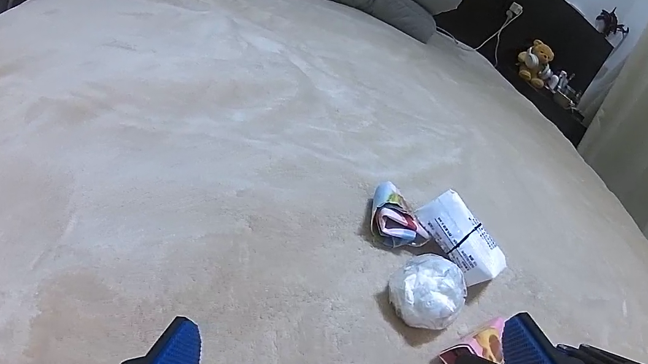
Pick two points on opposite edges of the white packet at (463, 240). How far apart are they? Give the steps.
Real span ~ 7.5 cm
Edge pixels: (433, 200), (492, 278)
Span in pixels = sqrt((492 - 433)**2 + (278 - 200)**2) = 98 px
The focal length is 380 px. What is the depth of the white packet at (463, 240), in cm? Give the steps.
Distance = focal length * real span / span in pixels = 380 * 7.5 / 98 = 29.1 cm
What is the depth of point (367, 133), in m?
0.40
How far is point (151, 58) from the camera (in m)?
0.33
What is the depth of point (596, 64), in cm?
190.9
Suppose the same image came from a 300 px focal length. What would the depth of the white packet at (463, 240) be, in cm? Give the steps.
Distance = focal length * real span / span in pixels = 300 * 7.5 / 98 = 23.0 cm
